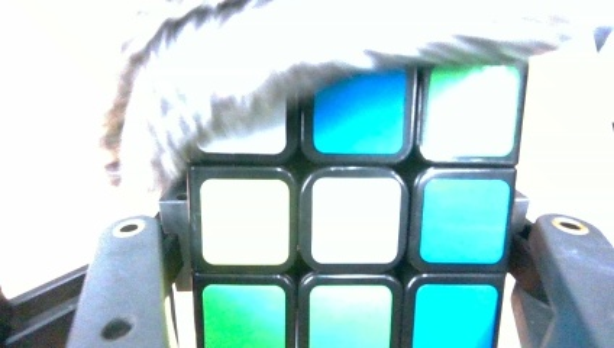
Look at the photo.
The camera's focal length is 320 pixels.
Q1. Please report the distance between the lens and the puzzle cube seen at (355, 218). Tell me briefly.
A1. Roughly 6.9 cm from the viewpoint.

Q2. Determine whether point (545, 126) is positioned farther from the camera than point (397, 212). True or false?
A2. true

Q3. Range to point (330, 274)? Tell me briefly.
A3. Close to 7.0 cm.

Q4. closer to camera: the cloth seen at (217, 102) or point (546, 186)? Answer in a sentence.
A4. The cloth seen at (217, 102) is in front.

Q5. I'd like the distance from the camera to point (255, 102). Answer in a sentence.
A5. I'd say 6.7 cm.

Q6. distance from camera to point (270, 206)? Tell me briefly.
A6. Around 6.9 cm.

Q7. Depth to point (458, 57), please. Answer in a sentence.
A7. The depth is 6.3 cm.

